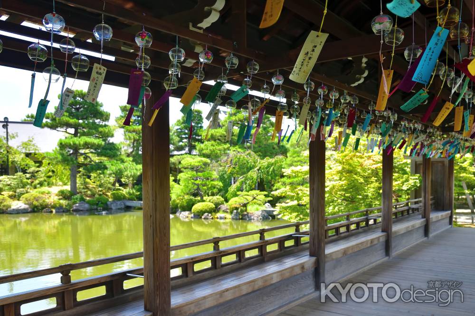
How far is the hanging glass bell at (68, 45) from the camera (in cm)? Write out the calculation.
Edge pixels: (59, 45), (75, 45)
True size ≈ 7.0 cm
Size in the image = 75 - 59 = 16 px
Focal length ≈ 390 px
Distance from the camera = focal length · true size / size in the image = 390 · 7.0 / 16 = 170.6 cm
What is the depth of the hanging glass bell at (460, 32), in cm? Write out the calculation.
Edge pixels: (449, 32), (469, 32)
True size ≈ 8.2 cm
Size in the image = 469 - 449 = 20 px
Distance from the camera = focal length · true size / size in the image = 390 · 8.2 / 20 = 159.9 cm
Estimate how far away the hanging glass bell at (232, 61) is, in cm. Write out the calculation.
Edge pixels: (231, 53), (231, 68)
True size ≈ 8.4 cm
Size in the image = 68 - 53 = 15 px
Distance from the camera = focal length · true size / size in the image = 390 · 8.4 / 15 = 218.4 cm
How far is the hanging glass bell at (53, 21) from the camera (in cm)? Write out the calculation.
Edge pixels: (42, 22), (65, 22)
True size ≈ 8.5 cm
Size in the image = 65 - 42 = 23 px
Distance from the camera = focal length · true size / size in the image = 390 · 8.5 / 23 = 144.1 cm
